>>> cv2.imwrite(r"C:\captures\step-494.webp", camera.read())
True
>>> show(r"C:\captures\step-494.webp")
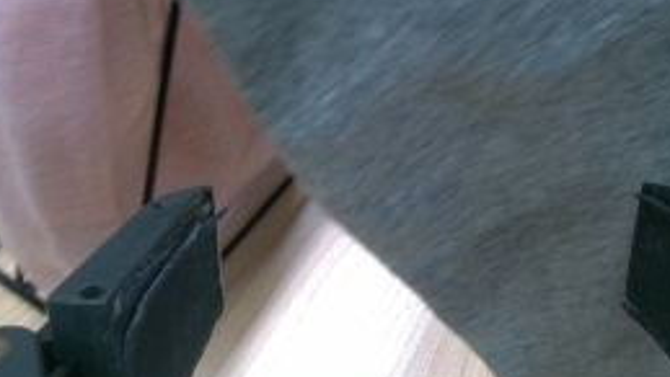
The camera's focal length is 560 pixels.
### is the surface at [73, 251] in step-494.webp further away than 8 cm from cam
yes

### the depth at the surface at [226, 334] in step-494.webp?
approximately 25.0 cm

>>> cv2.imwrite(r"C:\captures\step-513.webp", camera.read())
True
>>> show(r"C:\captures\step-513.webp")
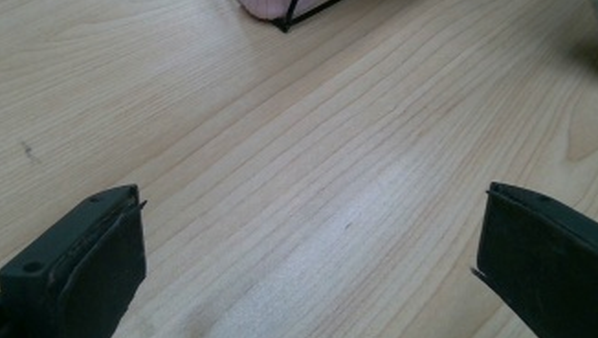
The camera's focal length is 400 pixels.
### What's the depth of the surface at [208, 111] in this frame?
approximately 19.2 cm

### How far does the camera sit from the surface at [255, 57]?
approximately 21.4 cm

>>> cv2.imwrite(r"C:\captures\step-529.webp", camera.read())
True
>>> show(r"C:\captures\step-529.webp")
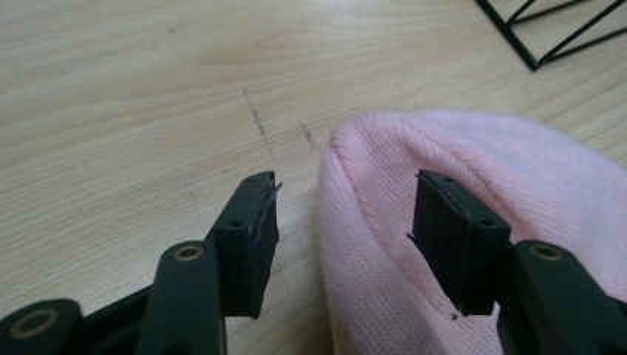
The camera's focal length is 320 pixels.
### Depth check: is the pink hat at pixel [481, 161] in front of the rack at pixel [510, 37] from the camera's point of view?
yes

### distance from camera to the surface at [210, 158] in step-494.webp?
approximately 23.5 cm

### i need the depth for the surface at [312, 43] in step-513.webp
approximately 22.4 cm

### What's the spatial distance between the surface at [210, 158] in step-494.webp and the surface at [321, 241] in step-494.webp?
approximately 7.5 cm

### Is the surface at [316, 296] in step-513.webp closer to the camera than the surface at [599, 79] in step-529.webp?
yes

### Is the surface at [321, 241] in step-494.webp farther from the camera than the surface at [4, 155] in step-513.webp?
yes

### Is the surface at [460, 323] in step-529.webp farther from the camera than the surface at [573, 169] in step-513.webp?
no

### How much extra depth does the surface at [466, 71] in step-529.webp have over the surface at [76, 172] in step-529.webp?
approximately 3.9 cm

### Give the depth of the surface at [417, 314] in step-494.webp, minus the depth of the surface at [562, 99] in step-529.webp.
7.3 cm

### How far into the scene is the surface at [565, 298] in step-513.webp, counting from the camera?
approximately 7.4 cm

